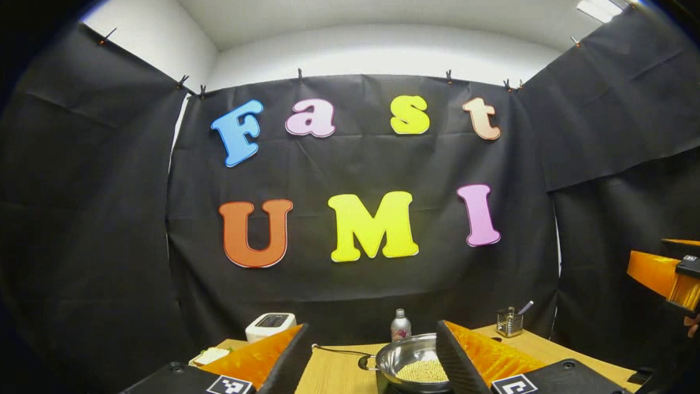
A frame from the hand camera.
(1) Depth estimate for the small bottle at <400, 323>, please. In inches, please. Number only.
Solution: 23.9
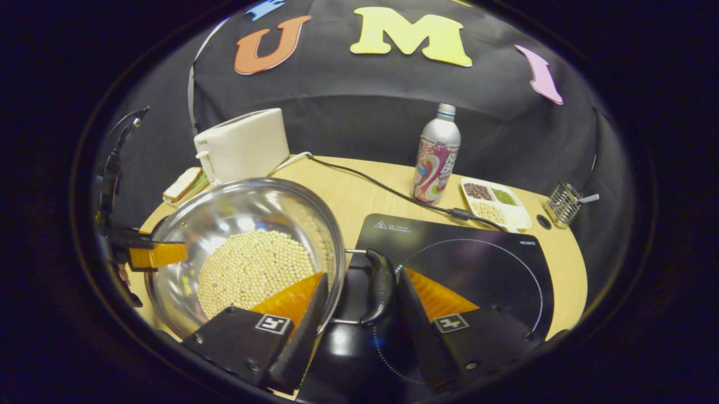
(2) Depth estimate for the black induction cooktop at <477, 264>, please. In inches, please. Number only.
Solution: 6.3
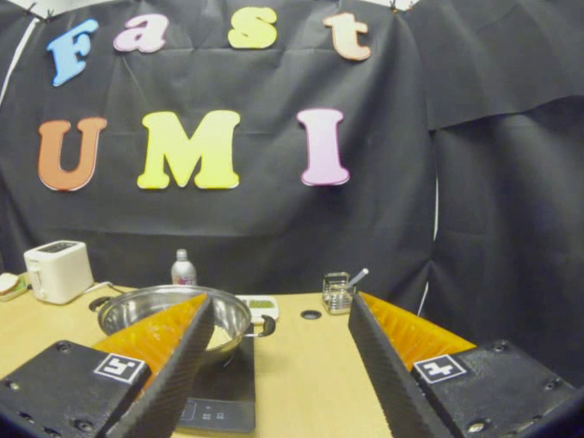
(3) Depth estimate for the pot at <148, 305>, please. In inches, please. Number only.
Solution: 19.4
